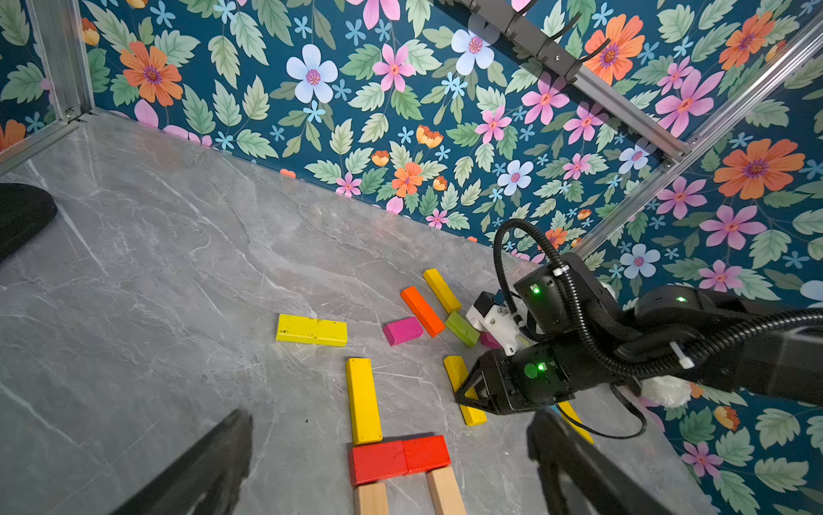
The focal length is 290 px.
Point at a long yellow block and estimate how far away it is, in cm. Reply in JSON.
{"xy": [298, 329], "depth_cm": 35.9}
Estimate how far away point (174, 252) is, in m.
0.369
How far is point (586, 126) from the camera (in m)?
0.630
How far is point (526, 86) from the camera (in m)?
0.566
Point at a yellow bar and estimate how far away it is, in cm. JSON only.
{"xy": [587, 435], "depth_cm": 7.8}
